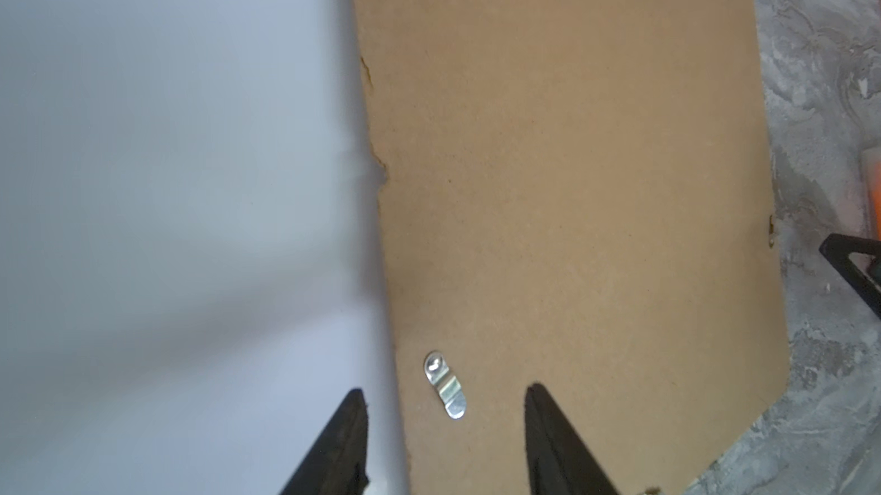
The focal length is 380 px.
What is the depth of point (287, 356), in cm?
13.3
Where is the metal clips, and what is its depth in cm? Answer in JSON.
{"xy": [445, 385], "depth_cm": 14.7}
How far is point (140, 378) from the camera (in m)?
0.115
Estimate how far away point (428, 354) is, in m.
0.144
